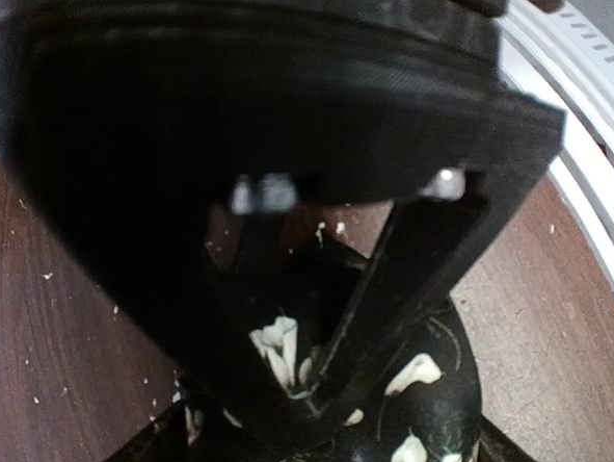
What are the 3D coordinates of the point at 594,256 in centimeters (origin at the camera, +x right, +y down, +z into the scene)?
(12.4, 1.0, 11.5)

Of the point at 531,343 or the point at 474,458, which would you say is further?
the point at 531,343

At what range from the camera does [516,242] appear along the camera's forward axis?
12.4 cm

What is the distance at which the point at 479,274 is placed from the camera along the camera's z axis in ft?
0.40

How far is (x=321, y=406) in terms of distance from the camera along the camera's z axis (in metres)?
0.06

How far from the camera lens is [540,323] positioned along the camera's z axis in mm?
111

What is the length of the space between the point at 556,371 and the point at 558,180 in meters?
0.08

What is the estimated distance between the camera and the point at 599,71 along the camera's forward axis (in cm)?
14.4

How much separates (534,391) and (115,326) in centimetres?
17.6

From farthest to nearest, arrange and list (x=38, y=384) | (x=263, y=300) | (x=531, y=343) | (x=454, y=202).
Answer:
(x=38, y=384) > (x=531, y=343) > (x=263, y=300) > (x=454, y=202)

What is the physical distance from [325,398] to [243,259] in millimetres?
64

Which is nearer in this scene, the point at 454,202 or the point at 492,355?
the point at 454,202

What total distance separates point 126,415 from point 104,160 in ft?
0.48

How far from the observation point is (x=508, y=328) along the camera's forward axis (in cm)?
11.3

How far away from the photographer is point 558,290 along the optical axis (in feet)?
0.37

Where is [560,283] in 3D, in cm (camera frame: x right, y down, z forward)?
(10.2, 2.1, 11.5)

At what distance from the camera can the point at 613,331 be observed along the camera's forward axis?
0.337ft

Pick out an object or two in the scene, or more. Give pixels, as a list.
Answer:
- tie [431, 430]
